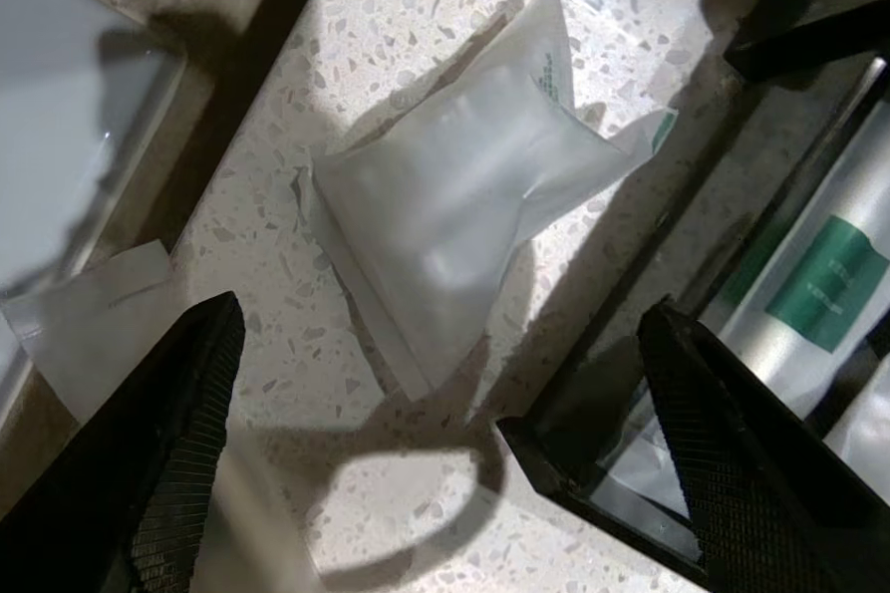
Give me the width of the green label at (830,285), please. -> I'd say 0.029m.
